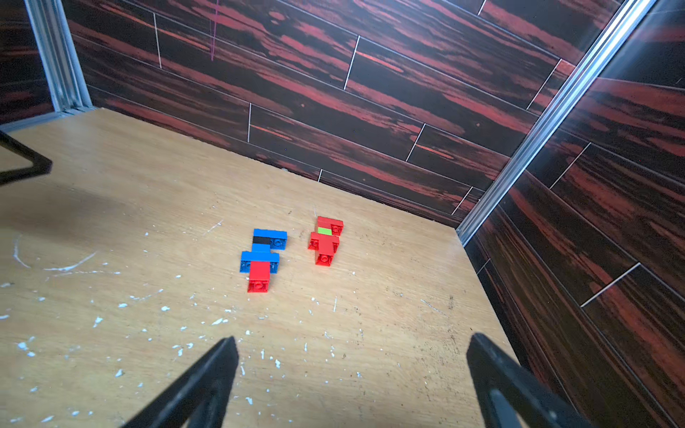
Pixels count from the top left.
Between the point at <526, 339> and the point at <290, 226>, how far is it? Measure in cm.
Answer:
55.0 cm
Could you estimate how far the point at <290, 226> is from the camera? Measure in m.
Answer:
0.547 m
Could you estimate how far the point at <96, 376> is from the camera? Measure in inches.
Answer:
10.4 in
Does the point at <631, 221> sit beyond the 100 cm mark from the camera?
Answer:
No
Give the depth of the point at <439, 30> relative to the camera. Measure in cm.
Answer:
50.9 cm
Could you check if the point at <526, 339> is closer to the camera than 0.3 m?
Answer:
No
